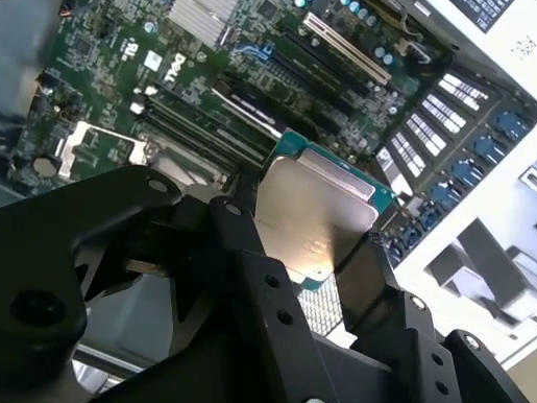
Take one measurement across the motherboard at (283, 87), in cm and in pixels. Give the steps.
Actual span ≈ 33.9 cm
Endpoints: (39, 87), (424, 87)
Span in the image = 424 − 39 = 385 px
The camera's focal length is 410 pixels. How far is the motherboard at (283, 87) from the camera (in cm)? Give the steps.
Depth = focal length × actual span ÷ span in the image = 410 × 33.9 ÷ 385 = 36.1 cm
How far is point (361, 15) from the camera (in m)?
0.327
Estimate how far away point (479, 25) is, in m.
0.208
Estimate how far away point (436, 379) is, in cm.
8.5
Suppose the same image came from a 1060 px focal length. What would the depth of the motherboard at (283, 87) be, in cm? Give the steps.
Depth = focal length × actual span ÷ span in the image = 1060 × 33.9 ÷ 385 = 93.3 cm
